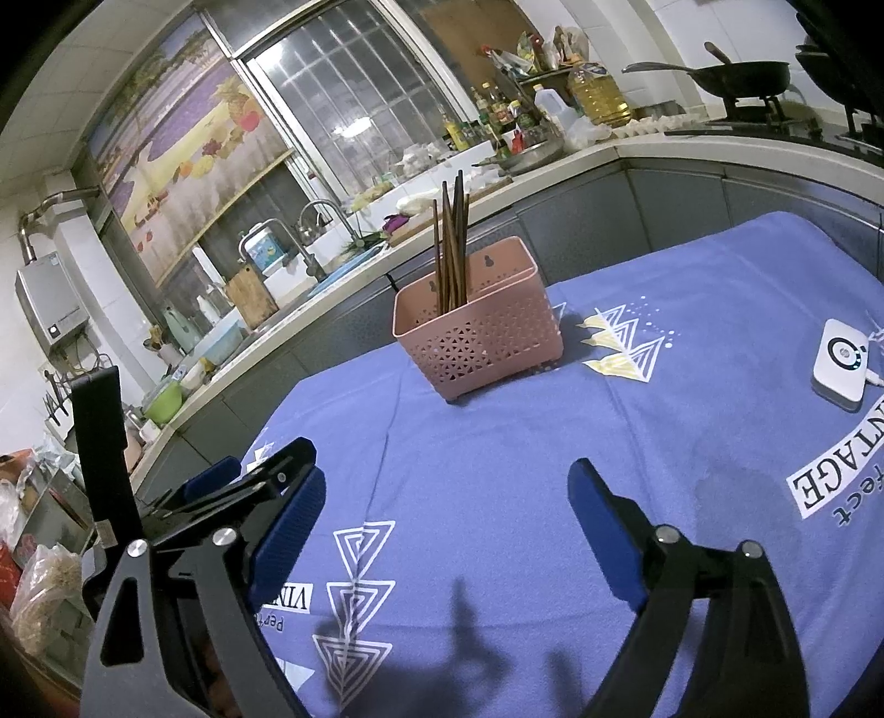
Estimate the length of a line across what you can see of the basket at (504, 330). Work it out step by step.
Physical size ~ 15.7 cm
Edge pixels: (403, 347), (545, 293)
Size in the image = sqrt((545 - 403)**2 + (347 - 293)**2) = 152 px
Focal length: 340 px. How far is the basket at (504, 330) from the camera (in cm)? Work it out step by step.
Distance = focal length * physical size / size in the image = 340 * 15.7 / 152 = 35.1 cm
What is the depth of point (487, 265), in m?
0.392
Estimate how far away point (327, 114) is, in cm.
116.5
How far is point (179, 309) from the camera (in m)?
1.400
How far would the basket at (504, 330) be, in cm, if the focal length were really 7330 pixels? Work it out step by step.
Distance = focal length * physical size / size in the image = 7330 * 15.7 / 152 = 757.1 cm
